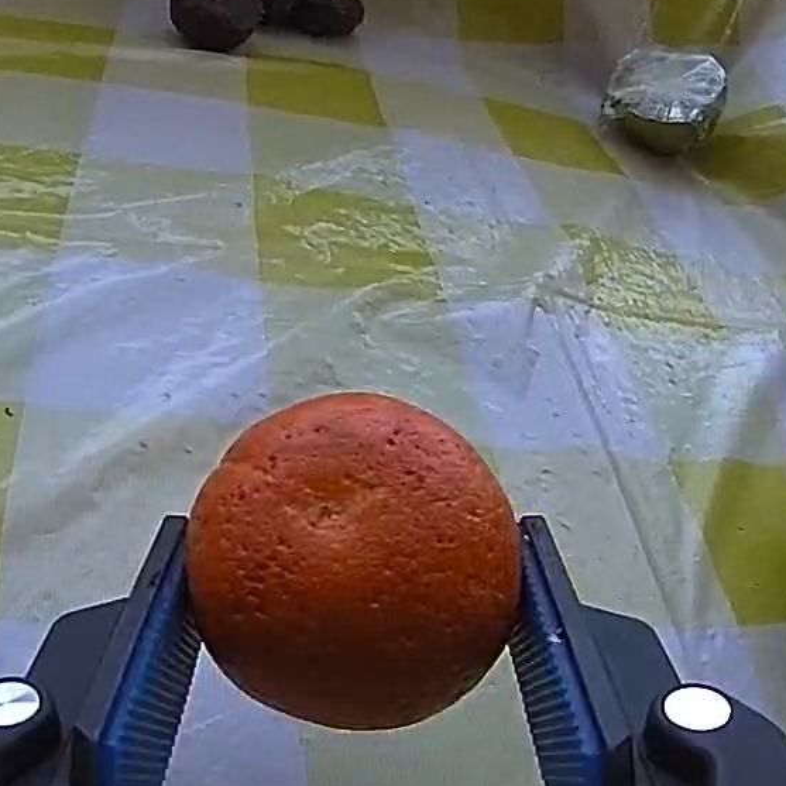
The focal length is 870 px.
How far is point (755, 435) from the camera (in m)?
0.253
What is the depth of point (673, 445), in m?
0.238
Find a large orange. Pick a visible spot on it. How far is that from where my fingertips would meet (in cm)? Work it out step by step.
Where the fingertips would meet: pixel (356, 555), depth ≈ 13.1 cm
Large orange: pixel (349, 528), depth ≈ 10.3 cm
Forward = object depth − fingertip depth = 10.3 − 13.1 = -2.8 cm
Right of the fingertips ≈ -0.1 cm
Down from the fingertips ≈ -1.1 cm
Distance = √(forward² + right² + down²) = √((-2.8)² + (-0.1)² + (-1.1)²) = 3.0 cm
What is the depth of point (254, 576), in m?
0.100
